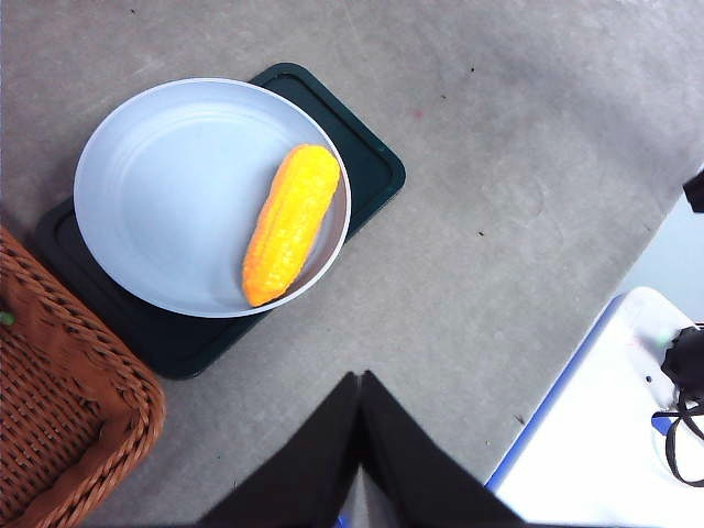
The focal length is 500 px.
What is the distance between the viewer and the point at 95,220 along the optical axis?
36.1cm

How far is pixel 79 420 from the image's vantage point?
0.329 meters

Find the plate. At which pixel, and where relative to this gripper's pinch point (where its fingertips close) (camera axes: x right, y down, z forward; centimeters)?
(165,199), offset (-15.5, -8.1, 27.3)

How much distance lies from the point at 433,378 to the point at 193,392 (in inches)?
7.25

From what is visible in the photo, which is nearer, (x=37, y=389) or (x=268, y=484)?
(x=268, y=484)

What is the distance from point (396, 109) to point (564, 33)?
0.249 meters

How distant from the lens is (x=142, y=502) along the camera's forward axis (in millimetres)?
327

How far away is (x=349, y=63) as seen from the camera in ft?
1.610

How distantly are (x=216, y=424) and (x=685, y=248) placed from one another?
480 millimetres

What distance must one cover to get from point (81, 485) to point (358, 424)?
237mm

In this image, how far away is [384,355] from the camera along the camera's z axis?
0.399 meters

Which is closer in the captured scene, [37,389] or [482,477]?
[37,389]

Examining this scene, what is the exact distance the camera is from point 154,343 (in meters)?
0.359

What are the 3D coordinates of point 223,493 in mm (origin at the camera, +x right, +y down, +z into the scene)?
(-92, 155, 340)

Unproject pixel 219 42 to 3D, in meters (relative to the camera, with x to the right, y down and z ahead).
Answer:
(-0.130, -0.206, 0.464)

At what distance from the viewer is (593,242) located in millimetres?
487

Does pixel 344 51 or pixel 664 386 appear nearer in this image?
pixel 664 386

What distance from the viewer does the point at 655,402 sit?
1.433 feet
